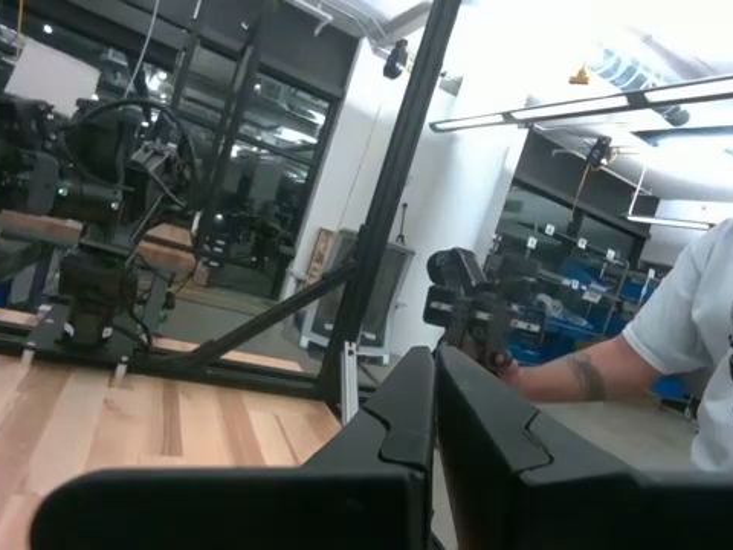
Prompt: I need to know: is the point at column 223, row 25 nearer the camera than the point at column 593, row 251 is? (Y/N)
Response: Y

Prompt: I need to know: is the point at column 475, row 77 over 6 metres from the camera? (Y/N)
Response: N

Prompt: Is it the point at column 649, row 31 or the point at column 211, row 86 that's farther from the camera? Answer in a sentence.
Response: The point at column 211, row 86 is further away.

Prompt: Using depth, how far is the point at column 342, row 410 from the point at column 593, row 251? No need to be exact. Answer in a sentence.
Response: I get 4.7 metres.

